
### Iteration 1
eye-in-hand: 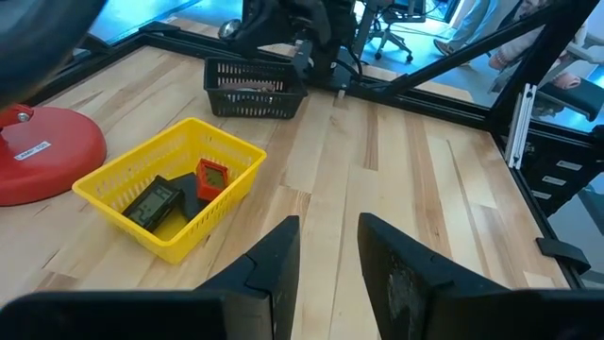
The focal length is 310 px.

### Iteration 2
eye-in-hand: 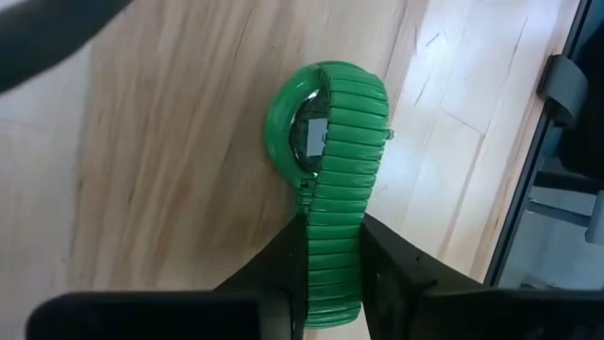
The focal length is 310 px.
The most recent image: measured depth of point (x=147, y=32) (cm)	8
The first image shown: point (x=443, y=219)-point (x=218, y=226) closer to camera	point (x=218, y=226)
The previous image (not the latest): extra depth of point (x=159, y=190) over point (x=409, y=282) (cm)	25
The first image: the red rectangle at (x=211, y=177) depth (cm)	35
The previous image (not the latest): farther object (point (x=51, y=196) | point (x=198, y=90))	point (x=198, y=90)
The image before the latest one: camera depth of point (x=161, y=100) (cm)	49
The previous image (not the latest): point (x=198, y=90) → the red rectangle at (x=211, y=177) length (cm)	24
